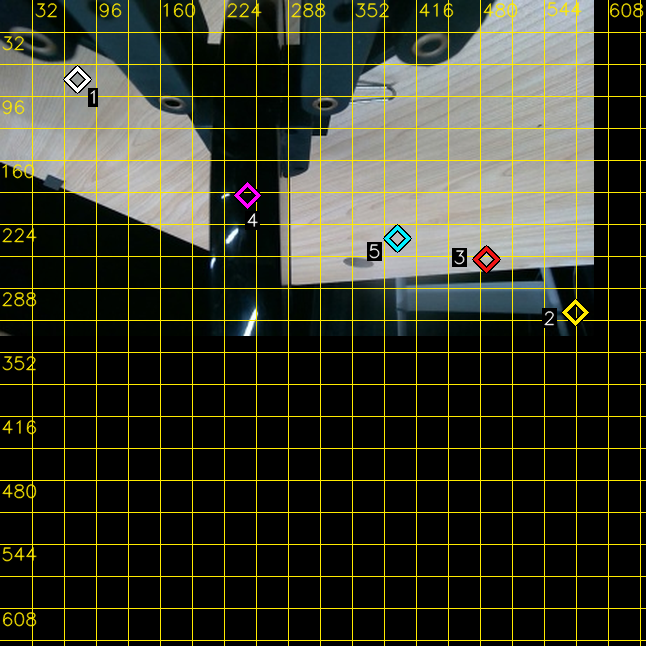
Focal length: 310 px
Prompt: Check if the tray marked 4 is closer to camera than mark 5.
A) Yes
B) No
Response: A

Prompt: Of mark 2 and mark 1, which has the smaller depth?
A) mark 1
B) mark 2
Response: A

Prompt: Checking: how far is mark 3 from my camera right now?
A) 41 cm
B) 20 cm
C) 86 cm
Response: A

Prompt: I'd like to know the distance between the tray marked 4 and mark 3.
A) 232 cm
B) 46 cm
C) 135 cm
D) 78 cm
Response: B

